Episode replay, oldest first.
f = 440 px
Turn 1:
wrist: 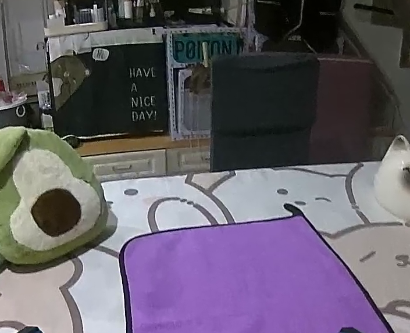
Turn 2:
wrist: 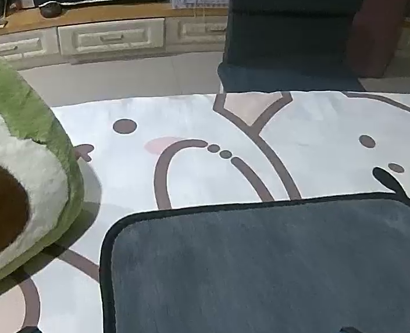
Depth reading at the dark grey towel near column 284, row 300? 1.0 feet
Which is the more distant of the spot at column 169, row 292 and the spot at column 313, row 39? The spot at column 313, row 39
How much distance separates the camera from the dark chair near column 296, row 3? 3.5 feet
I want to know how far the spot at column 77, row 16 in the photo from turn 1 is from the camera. 6.9 feet
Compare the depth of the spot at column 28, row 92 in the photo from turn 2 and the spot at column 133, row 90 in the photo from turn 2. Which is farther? The spot at column 133, row 90 in the photo from turn 2
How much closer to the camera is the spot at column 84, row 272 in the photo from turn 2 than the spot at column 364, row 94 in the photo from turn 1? 6.1 feet
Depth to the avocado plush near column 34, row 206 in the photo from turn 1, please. 1.7 feet
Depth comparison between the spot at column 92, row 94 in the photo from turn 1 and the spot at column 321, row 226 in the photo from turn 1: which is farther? The spot at column 92, row 94 in the photo from turn 1
